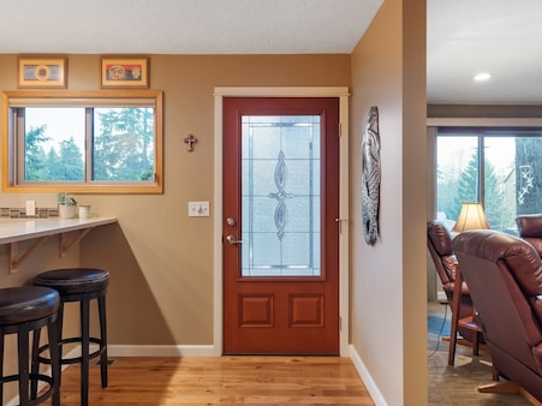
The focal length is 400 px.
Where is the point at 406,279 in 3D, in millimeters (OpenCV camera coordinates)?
(700, 393, 2076)

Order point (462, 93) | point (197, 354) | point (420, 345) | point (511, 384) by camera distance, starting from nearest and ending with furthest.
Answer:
point (420, 345) → point (511, 384) → point (197, 354) → point (462, 93)

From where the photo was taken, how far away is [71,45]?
9.82 feet

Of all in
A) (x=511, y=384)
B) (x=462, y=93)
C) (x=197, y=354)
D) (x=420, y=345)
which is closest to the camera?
(x=420, y=345)

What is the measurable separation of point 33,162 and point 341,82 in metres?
2.62

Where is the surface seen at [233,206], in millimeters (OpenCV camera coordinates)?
(-303, 24, 3234)

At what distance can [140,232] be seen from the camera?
322cm

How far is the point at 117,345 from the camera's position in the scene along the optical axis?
321cm

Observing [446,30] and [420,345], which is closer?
[420,345]

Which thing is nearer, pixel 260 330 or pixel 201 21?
pixel 201 21

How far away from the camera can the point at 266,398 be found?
2547 millimetres

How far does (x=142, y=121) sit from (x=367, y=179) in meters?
1.88

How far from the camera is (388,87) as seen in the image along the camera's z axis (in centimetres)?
227

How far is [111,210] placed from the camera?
321 cm

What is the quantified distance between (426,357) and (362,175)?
1228 millimetres

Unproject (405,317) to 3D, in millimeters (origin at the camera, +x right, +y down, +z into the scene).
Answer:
(693, 591, 2074)

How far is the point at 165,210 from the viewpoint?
10.6 feet

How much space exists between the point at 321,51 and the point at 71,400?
119 inches

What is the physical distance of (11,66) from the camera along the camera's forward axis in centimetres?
315

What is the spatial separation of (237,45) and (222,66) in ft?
0.82

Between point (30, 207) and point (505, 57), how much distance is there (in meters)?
4.15

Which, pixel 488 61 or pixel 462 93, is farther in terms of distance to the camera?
pixel 462 93

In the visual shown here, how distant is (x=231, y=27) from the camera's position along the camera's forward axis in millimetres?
2715
